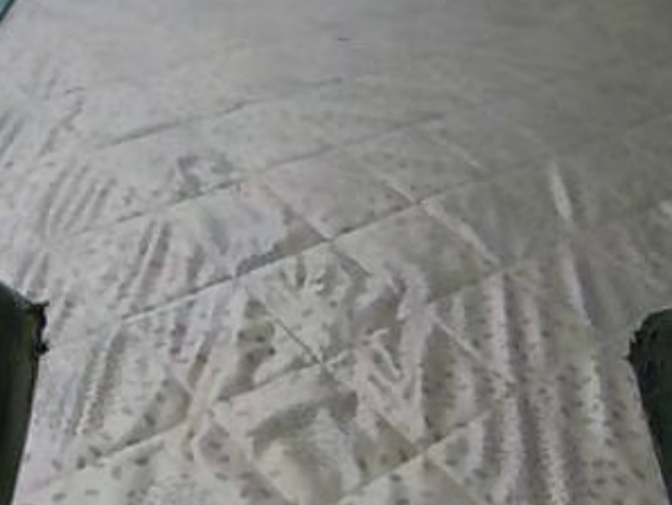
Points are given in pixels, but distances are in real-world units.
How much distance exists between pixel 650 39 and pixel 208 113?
1.914 feet

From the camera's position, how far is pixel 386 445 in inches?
22.03

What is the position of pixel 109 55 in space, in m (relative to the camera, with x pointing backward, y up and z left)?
(-0.858, 0.185, 0.213)

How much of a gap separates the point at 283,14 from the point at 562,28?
337 mm

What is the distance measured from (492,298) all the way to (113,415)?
29.7 cm

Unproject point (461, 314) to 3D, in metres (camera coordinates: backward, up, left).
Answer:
(-0.666, -0.045, -0.088)

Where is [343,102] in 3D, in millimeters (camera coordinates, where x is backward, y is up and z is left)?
(-871, 140, -6)

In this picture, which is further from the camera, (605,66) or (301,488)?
(605,66)

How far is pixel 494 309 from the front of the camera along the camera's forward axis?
2.224 ft

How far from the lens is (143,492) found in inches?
19.67

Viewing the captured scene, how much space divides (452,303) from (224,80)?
33.0 cm

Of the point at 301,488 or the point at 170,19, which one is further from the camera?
the point at 170,19

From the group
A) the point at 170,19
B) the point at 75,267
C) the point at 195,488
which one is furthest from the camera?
the point at 170,19

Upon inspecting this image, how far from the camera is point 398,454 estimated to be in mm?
556

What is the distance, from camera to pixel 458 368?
24.57 inches

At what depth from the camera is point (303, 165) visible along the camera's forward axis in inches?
30.64

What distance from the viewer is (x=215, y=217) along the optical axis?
70.1 centimetres

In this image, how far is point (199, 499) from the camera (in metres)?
0.504

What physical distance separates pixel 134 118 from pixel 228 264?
0.200 m

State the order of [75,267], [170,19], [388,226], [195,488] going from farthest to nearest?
1. [170,19]
2. [388,226]
3. [75,267]
4. [195,488]

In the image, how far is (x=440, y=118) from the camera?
88.2 cm

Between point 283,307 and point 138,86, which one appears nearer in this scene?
point 283,307

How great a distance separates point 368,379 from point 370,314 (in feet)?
0.212
